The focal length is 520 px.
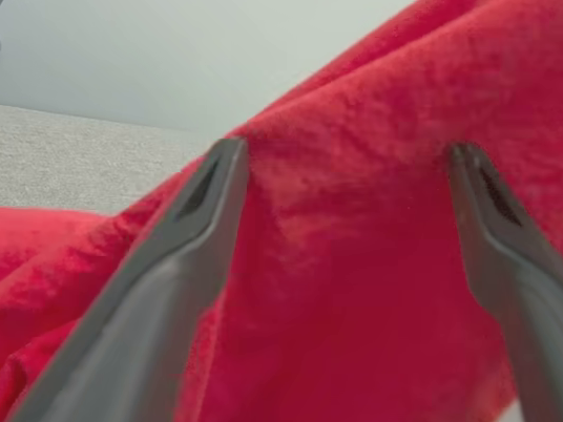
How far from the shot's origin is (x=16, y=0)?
1.934 ft

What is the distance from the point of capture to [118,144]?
0.48 meters

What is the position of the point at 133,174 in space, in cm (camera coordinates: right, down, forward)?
(-12.7, -3.3, 45.7)

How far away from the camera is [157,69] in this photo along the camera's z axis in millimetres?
767

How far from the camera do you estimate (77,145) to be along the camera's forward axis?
1.441ft

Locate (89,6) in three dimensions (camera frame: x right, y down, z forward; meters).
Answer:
(-0.242, -0.258, 0.638)

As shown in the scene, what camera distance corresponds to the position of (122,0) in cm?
64.9

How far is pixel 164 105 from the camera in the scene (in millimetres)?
826

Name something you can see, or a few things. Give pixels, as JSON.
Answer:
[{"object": "red fabric", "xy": [551, 42]}]

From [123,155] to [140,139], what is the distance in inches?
1.74

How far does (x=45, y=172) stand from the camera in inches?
15.36

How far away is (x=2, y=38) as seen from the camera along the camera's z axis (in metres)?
0.62
